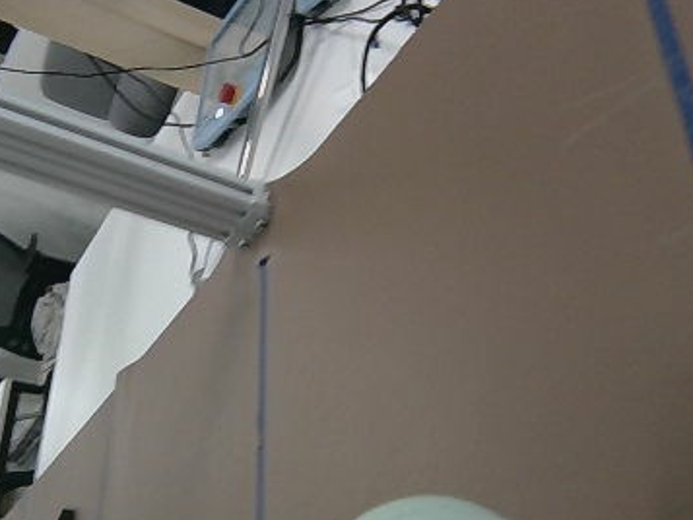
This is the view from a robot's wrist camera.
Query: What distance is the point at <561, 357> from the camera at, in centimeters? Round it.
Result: It's 44 centimeters away.
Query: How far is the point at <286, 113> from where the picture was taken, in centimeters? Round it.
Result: Estimated at 112 centimeters.
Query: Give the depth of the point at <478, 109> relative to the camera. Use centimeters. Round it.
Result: I'd estimate 56 centimeters.
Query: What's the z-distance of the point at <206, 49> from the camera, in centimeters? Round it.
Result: Its depth is about 150 centimeters.
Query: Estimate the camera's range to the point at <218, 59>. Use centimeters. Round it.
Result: Somewhere near 141 centimeters.
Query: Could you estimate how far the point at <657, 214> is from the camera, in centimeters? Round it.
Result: Roughly 41 centimeters from the viewpoint.
